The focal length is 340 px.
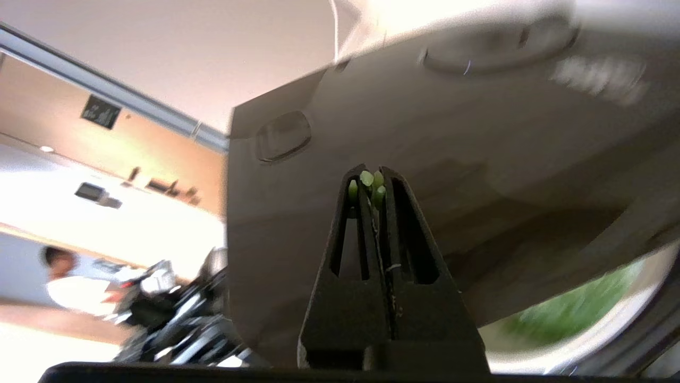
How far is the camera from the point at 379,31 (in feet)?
2.977

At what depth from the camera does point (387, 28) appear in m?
0.872
